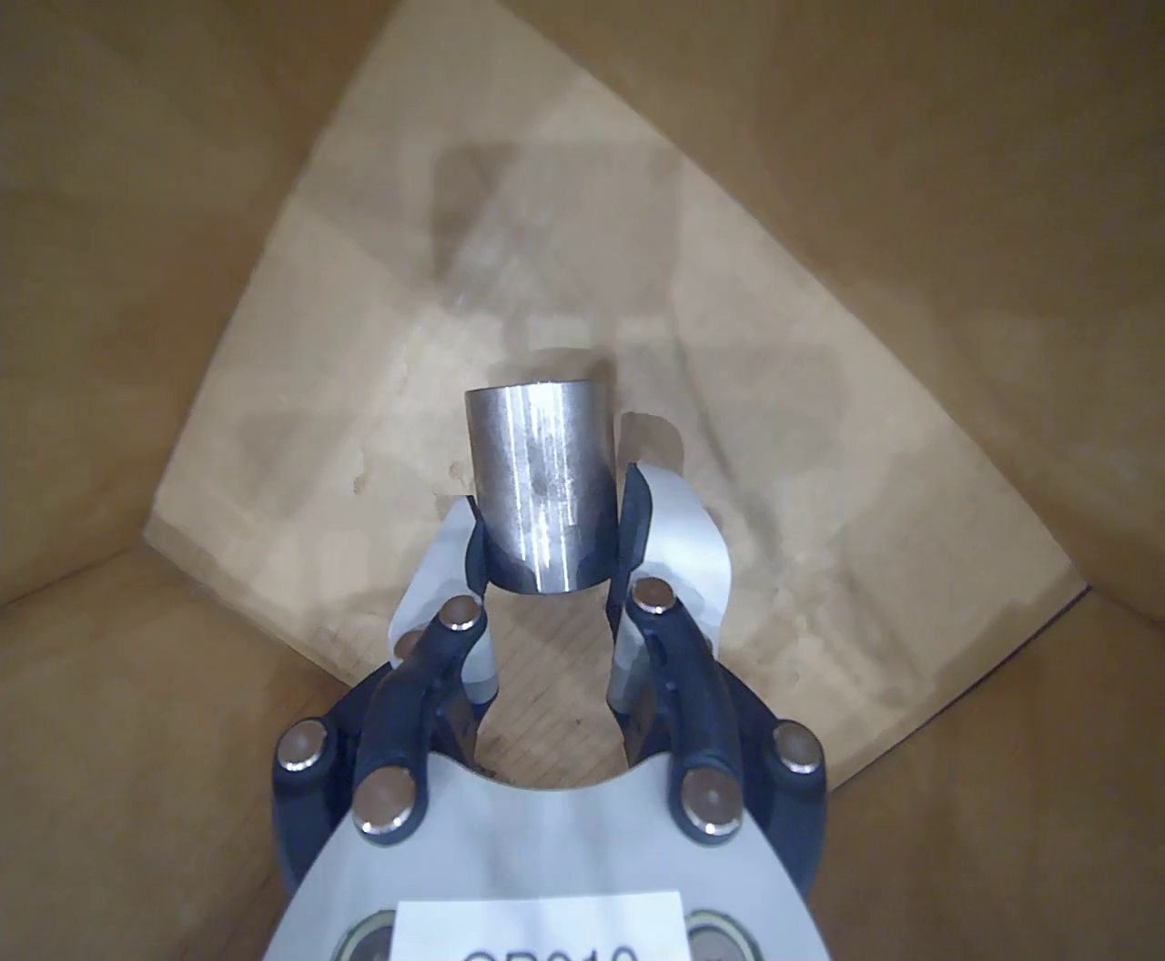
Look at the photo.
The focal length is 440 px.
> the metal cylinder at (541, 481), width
3.4 cm.
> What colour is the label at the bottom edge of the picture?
White
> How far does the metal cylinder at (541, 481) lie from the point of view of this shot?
10.0 cm.
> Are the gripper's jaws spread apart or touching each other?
Spread apart
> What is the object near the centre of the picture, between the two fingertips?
A shiny metal cylinder
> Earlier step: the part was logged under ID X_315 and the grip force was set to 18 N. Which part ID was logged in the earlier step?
X_315
